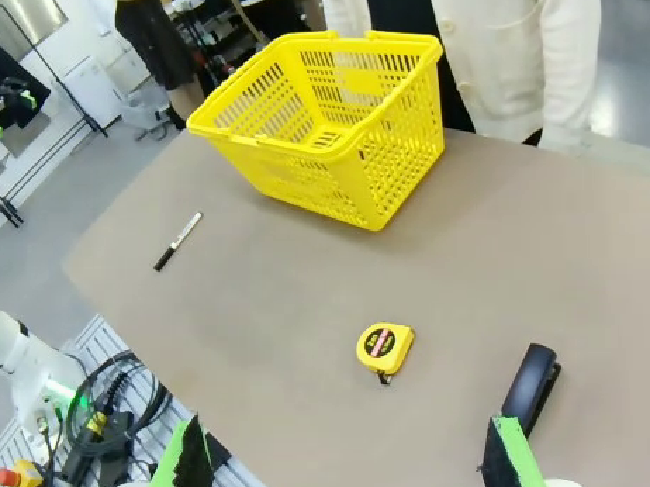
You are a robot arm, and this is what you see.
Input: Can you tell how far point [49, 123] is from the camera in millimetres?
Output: Roughly 3746mm.
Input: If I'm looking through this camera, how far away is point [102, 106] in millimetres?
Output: Its depth is about 3880mm.
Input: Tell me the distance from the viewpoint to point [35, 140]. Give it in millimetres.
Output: Point [35, 140] sits about 3706mm away.
